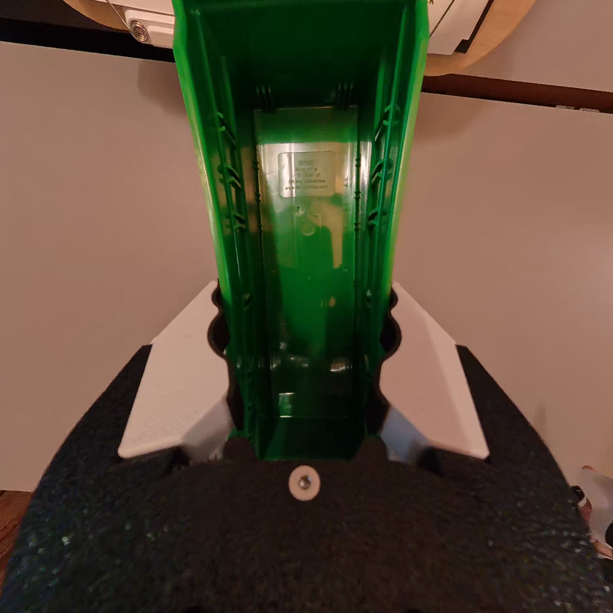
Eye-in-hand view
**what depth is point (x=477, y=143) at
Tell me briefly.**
Somewhere near 0.299 meters.

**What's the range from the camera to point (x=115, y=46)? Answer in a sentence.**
The camera is 0.278 meters from point (x=115, y=46).

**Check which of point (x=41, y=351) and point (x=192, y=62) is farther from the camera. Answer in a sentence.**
The farther one is point (x=41, y=351).

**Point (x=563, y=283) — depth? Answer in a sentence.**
The camera is 0.333 meters from point (x=563, y=283).

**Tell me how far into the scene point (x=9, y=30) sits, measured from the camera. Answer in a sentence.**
It's roughly 0.275 meters from the lens.

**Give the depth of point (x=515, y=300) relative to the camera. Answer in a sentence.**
I'd say 0.338 meters.

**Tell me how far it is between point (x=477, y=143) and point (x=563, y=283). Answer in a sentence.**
It's about 0.212 meters.

